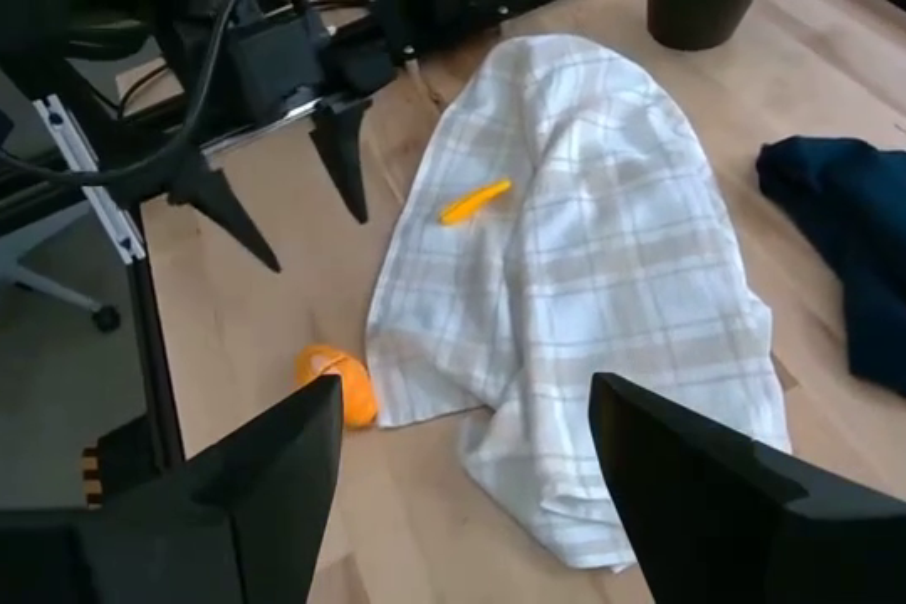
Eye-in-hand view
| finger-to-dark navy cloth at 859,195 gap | 15.9 in |
